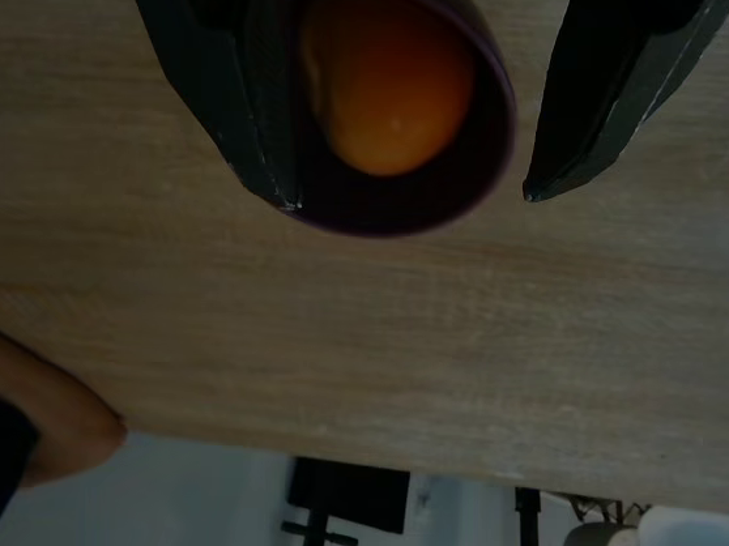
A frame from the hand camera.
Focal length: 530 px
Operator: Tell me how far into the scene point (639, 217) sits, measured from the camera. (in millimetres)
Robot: 258 mm.
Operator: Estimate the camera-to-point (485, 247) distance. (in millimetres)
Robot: 289 mm.
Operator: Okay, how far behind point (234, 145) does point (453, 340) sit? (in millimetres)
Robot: 277 mm.
